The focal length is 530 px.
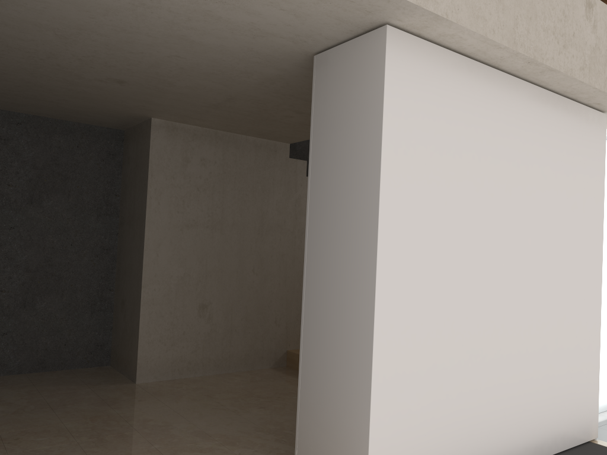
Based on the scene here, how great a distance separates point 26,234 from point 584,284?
4888 millimetres

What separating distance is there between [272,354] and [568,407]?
9.95ft

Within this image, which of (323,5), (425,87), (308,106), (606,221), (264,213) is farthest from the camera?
(264,213)

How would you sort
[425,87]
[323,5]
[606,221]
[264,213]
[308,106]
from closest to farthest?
1. [323,5]
2. [425,87]
3. [308,106]
4. [606,221]
5. [264,213]

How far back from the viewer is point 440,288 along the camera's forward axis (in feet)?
9.45

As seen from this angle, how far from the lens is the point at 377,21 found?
264 centimetres

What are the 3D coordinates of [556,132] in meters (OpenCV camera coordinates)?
(1.74, -0.65, 3.61)

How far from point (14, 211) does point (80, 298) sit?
3.47 feet

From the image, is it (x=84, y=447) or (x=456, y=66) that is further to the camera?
(x=84, y=447)

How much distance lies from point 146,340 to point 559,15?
422cm

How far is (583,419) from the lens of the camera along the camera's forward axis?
384cm

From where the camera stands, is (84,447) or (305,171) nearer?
(84,447)

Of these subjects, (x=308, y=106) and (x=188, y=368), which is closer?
(x=308, y=106)

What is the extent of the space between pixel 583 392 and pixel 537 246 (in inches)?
49.0

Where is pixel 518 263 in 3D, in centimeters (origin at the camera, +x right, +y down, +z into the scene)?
(137, 23, 334)

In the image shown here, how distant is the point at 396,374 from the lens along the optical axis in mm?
2673

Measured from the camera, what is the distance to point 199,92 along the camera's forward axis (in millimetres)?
4042

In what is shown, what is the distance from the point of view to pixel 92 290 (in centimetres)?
542

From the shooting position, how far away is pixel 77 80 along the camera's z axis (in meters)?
3.89

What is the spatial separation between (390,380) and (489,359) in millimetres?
847

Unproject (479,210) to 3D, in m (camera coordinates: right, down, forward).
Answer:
(1.03, -0.10, 3.09)

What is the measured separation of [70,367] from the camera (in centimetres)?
529

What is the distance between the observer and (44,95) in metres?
4.36
